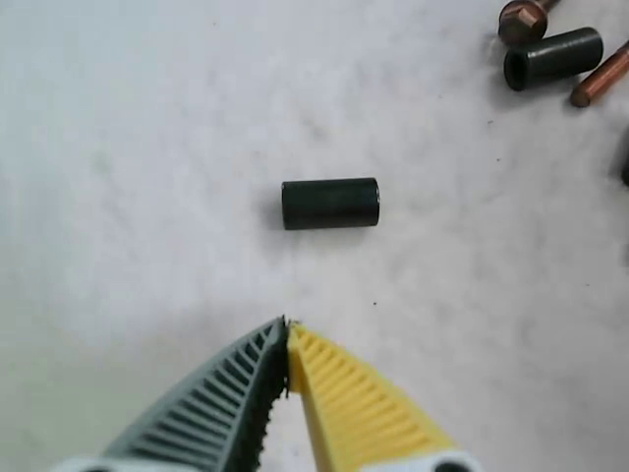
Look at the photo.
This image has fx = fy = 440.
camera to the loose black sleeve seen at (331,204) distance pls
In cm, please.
about 15.2 cm
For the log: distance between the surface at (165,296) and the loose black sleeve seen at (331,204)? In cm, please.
about 6.7 cm
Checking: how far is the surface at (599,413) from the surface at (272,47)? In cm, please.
about 18.3 cm
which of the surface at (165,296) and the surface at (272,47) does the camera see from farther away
the surface at (272,47)
